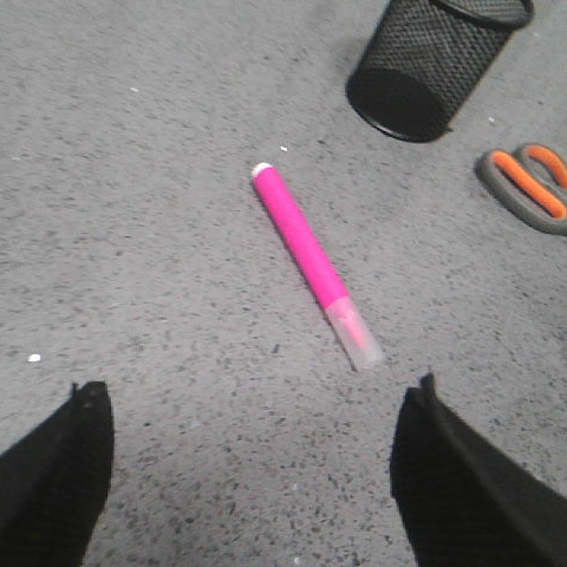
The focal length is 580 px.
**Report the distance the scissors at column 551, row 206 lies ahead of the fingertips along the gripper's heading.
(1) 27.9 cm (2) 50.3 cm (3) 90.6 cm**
(1) 27.9 cm

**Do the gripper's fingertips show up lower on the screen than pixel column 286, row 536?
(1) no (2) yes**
(1) no

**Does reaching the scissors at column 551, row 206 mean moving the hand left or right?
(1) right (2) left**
(1) right

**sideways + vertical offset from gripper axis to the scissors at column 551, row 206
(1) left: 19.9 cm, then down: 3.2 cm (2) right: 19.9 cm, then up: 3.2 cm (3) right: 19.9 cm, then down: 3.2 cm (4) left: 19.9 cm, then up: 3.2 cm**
(3) right: 19.9 cm, then down: 3.2 cm

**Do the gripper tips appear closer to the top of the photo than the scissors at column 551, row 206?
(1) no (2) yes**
(1) no

